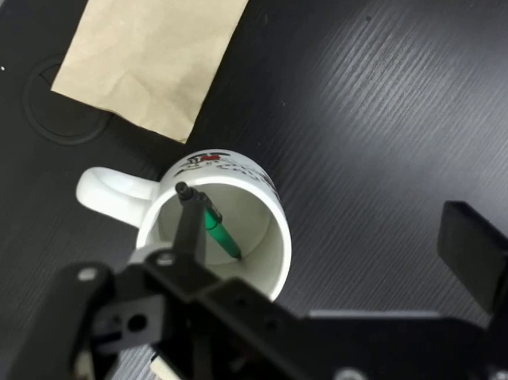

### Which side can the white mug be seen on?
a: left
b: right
a

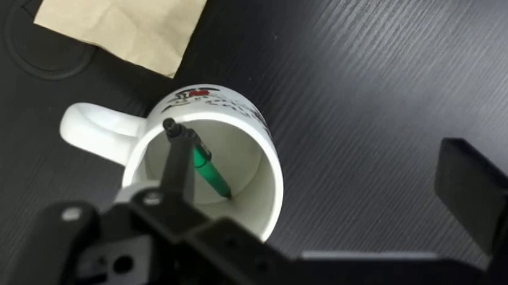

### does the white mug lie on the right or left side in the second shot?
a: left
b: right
a

